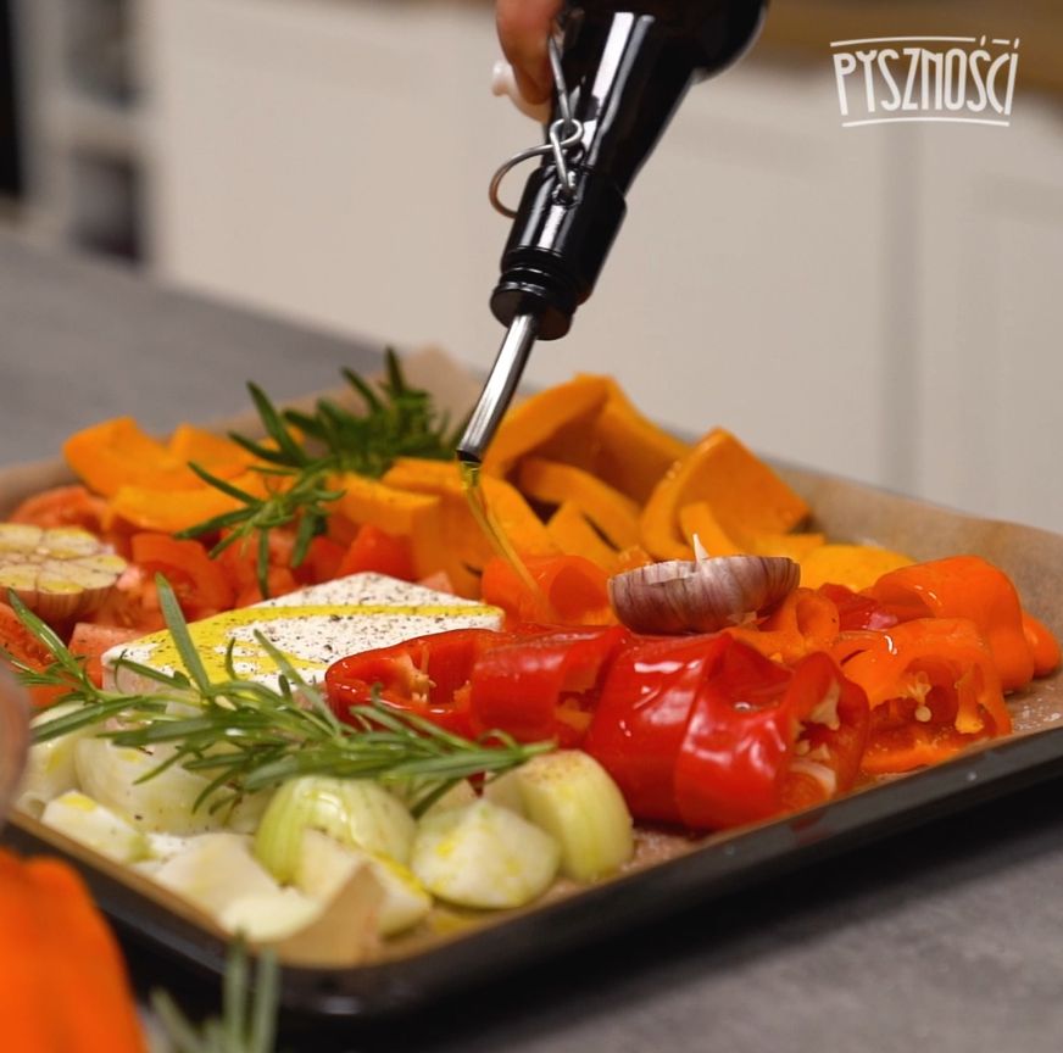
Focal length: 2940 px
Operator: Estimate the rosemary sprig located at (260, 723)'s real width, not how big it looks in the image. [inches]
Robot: That'd be about 1.5 in.
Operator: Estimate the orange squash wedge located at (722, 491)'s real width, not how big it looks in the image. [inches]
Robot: That'd be about 1.3 in.
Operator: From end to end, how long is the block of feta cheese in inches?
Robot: I'd guess 4.3 in.
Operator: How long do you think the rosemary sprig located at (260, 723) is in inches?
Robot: Looks like 5.1 in.
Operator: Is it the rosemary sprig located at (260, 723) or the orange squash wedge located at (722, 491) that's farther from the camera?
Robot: Looks like the orange squash wedge.
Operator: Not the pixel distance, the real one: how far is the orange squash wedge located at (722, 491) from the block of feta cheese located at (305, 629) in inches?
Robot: roughly 6.8 in
